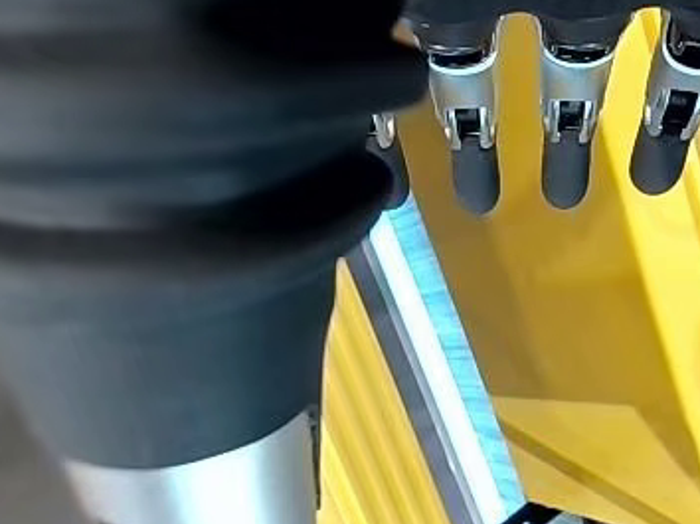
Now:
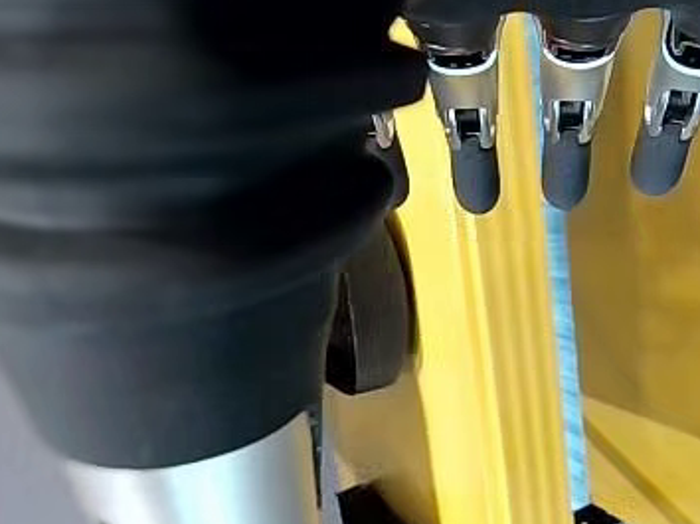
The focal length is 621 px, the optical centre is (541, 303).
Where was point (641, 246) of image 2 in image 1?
[501, 233]
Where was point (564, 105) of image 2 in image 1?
on the gripper
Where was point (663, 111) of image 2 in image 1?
on the gripper
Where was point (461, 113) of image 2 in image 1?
on the gripper
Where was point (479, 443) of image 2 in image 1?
hidden
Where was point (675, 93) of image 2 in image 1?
on the gripper
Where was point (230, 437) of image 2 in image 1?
on the gripper
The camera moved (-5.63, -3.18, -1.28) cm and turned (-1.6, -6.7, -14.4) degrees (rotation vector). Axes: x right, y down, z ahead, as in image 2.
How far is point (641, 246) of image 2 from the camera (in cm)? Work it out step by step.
Same point in image 1: (501, 233)
Lens distortion: small
With the camera's turn undone = (501, 233) rotated by (1.6, 6.7, 14.4) degrees = (594, 217)
Parallax in x = 594 - 641 = -47 px
Pixels from centre = 594 - 541 = 53 px
Depth = (focal length · move right - pixels from centre · move ahead) / parallax = (621 · (-5.63) - 53 · (-1.28)) / (-47) = (-3496.23 - (-67.84)) / (-47) = -3428.39 / (-47) = 72.9 cm
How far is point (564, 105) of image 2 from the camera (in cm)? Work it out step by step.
Same point in image 1: it moves with the camera, so can't triangulate
Estimated depth ≈ 15.1 cm
